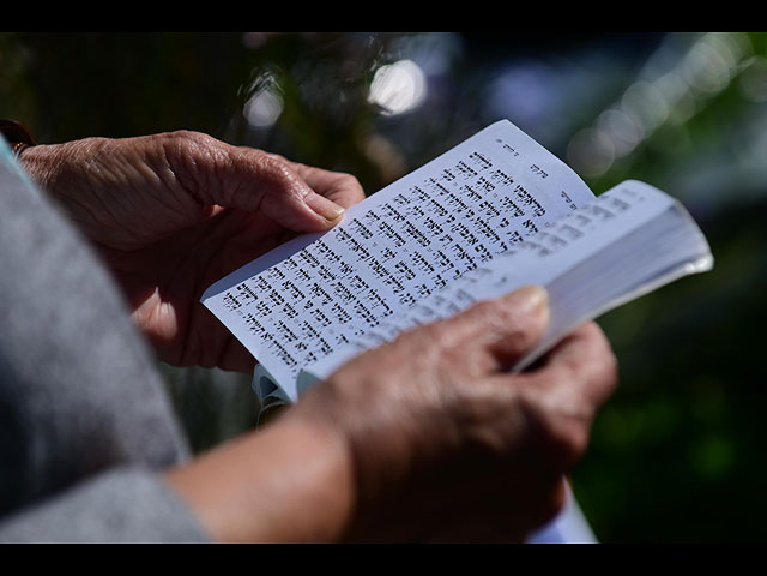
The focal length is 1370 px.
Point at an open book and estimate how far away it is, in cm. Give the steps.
Pixel: (454, 258)
Endpoints: (217, 316), (677, 204)
Apparent span = √((677 − 217)² + (316 − 204)²) = 473 px
True span ≈ 16.0 cm
Depth = focal length × true span ÷ apparent span = 1370 × 16.0 ÷ 473 = 46.3 cm
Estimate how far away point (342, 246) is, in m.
0.49
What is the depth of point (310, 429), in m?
0.35
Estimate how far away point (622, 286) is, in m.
0.39
